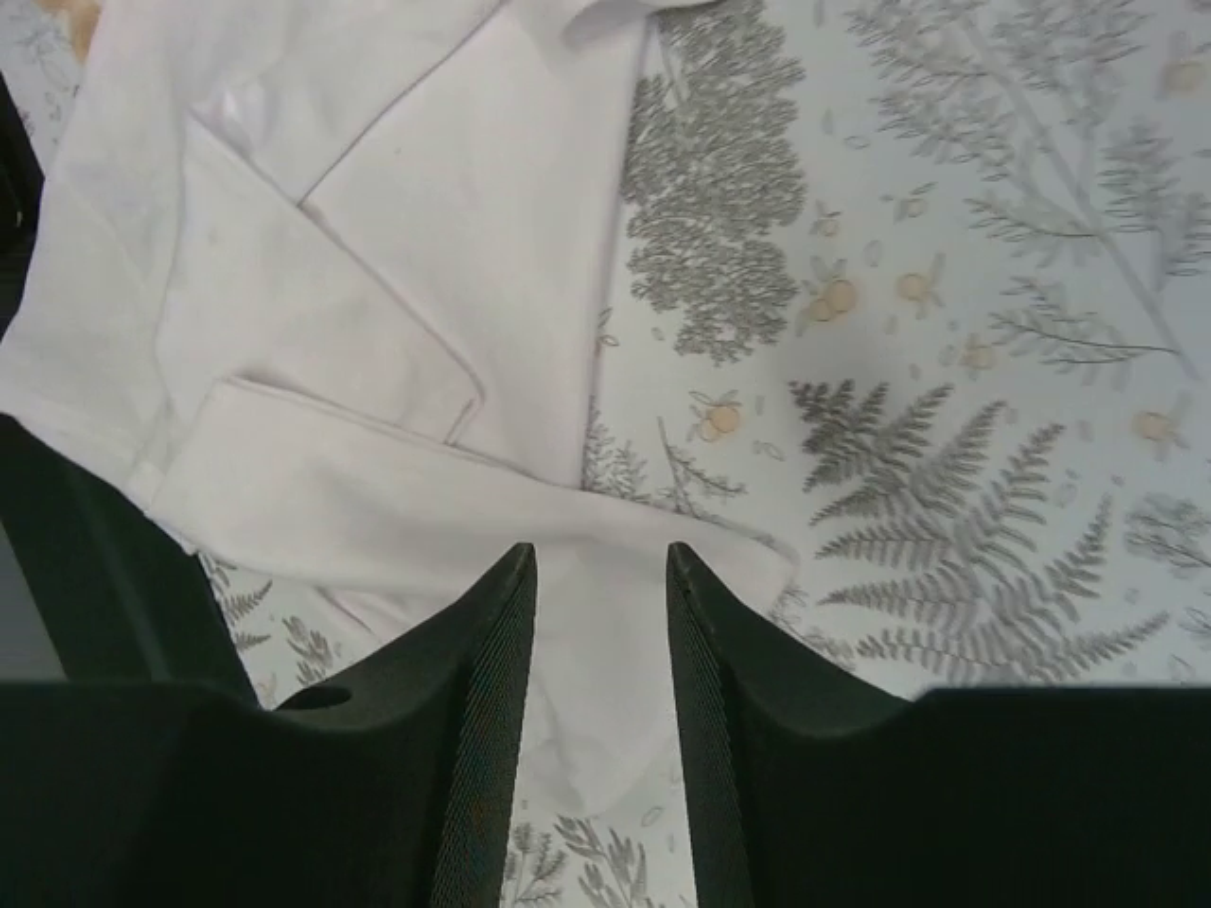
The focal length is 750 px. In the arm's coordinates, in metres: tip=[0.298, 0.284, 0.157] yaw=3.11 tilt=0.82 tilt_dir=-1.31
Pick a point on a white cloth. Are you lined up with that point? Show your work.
White cloth: pixel (305, 322)
Going straight down, the gripper lands at: (716, 477)
Error right in the picture ≈ -0.185 m
Error up in the picture ≈ 0.064 m
Picture right, in the arm's axes = (cos(yaw), sin(yaw)) = (cos(3.11), sin(3.11)) = (-1.000, 0.032)
Picture up, in the arm's axes = (-sin(yaw), cos(yaw)) = (-0.032, -1.000)
Move = error right · picture right + error up · picture up = -0.185 · (-1.000, 0.032) + 0.064 · (-0.032, -1.000) = (0.183, -0.070) m
Goal = tip + move = (0.298, 0.284) + (0.183, -0.070) = (0.481, 0.214) m
Length of the move = √(0.183² + (-0.070)²) = 0.196 m
Lined up (within 0.02 m)? 0.196 ≥ 0.02, so no
